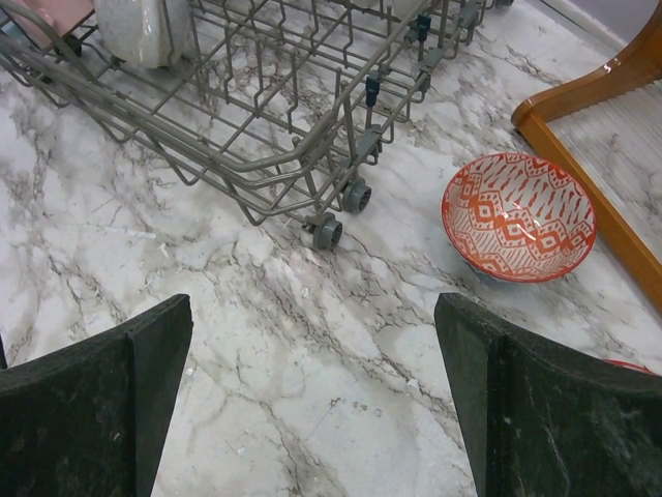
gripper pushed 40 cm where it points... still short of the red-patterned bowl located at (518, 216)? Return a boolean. False
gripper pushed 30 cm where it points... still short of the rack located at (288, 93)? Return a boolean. True
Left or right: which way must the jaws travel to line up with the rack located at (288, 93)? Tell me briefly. Compared with the jaws, the rack located at (288, 93) is off to the left.
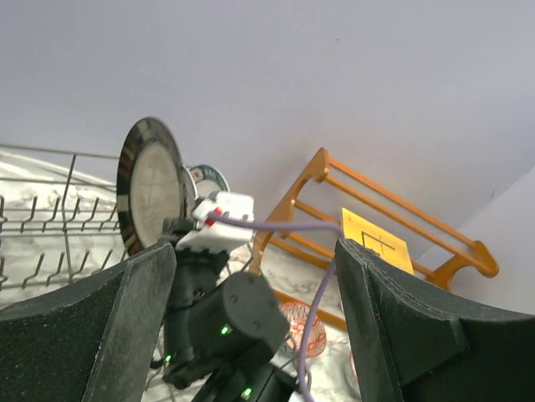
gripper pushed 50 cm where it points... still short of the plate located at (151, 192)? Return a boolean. False
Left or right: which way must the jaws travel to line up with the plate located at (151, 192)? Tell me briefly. Compared with the jaws, the plate located at (151, 192) is off to the left.
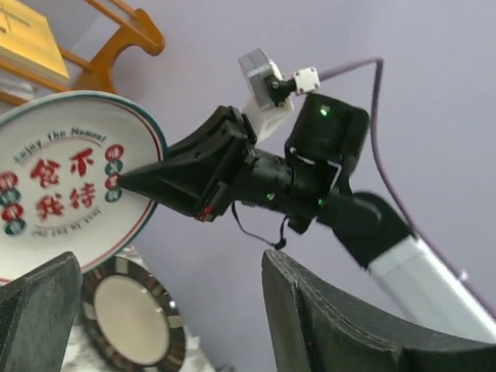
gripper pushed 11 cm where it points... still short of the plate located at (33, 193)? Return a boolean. True
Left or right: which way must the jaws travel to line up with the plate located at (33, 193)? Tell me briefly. Compared with the jaws, the plate located at (33, 193) is off to the left.
